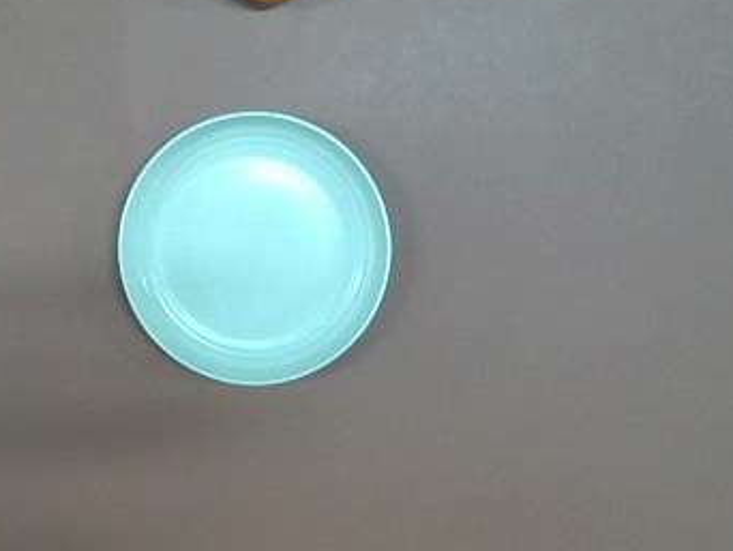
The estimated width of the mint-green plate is 19.8 centimeters.
